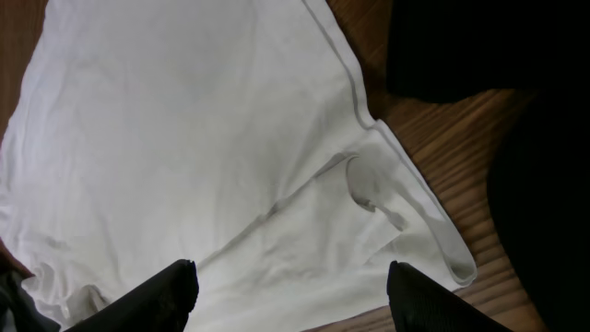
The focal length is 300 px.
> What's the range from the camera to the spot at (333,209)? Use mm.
Looks like 199 mm.
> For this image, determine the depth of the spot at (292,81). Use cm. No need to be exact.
The depth is 18 cm.
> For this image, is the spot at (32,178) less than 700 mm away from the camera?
Yes.
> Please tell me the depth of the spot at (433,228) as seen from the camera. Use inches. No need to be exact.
Depth: 7 in.
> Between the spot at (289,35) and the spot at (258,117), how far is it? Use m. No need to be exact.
roughly 0.05 m
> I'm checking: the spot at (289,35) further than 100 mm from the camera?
Yes.
